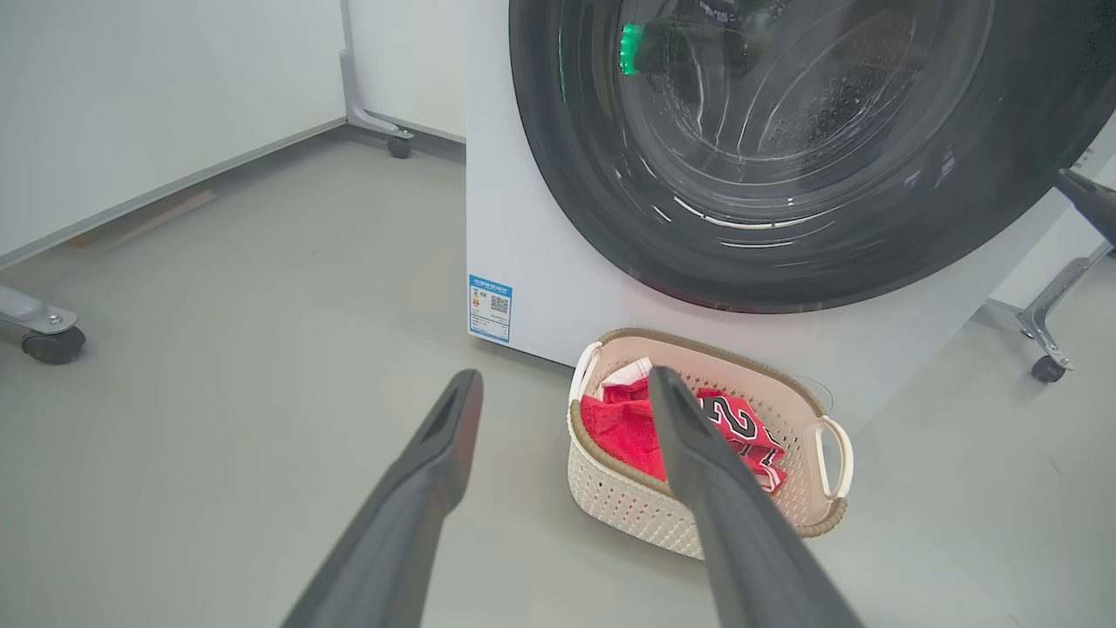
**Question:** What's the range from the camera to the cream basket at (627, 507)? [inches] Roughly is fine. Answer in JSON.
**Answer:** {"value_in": 18}

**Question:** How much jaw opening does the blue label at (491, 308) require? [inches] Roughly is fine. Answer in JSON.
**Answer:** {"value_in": 3}

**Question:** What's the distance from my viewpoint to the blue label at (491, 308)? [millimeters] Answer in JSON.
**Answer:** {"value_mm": 624}

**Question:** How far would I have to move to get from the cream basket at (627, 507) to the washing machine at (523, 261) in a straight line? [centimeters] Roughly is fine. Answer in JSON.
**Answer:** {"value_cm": 32}

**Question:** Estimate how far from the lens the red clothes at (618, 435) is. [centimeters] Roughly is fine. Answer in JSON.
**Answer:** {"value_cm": 49}

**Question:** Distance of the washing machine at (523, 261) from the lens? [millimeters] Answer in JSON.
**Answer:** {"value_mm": 562}

